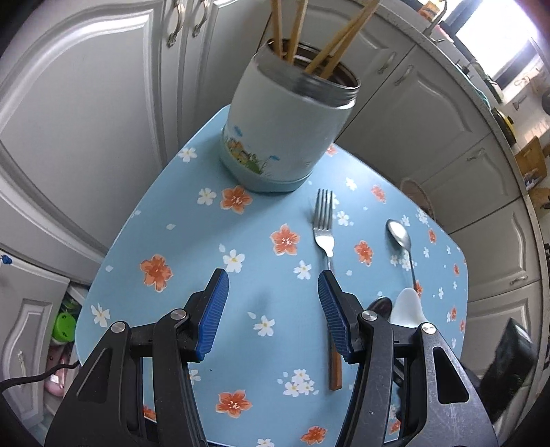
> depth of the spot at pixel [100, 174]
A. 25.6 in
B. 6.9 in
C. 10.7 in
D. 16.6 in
C.
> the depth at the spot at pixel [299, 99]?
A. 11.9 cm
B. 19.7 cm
A.
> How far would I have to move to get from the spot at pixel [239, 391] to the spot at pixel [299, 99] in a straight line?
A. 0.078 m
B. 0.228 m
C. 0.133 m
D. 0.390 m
B.
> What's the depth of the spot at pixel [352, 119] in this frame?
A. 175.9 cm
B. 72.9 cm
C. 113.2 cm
B.
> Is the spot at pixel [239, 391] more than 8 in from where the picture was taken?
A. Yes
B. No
B.
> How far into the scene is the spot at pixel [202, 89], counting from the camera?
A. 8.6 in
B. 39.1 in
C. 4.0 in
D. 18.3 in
D.
